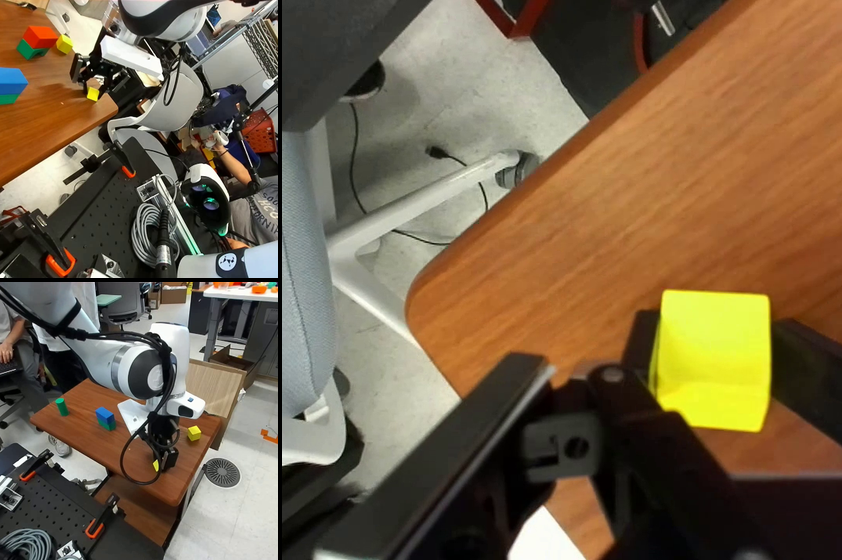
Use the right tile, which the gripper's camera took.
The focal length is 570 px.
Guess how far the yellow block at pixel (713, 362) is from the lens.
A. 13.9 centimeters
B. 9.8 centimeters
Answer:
A.
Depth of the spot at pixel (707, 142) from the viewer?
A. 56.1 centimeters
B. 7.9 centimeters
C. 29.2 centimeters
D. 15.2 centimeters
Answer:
D.
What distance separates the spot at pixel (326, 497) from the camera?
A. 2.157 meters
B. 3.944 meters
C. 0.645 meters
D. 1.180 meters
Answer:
D.
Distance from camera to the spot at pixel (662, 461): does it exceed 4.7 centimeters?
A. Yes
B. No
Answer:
A.
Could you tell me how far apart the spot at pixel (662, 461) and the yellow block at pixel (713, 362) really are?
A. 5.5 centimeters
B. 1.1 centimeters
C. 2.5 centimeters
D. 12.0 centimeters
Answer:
A.
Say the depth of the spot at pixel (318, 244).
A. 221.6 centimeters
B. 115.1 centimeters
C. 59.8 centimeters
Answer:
C.
